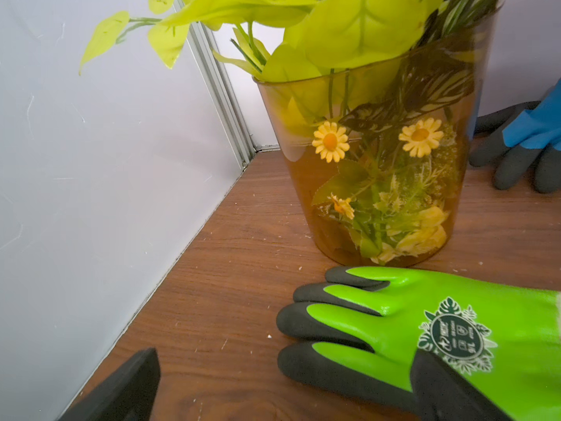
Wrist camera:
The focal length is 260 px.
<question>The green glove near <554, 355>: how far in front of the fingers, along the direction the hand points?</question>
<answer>Around 3.5 centimetres to go.</answer>
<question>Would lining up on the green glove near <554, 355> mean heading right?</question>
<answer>Yes</answer>
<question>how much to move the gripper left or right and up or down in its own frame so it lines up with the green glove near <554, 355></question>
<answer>The gripper should go 16.0 centimetres right and 5.2 centimetres down.</answer>
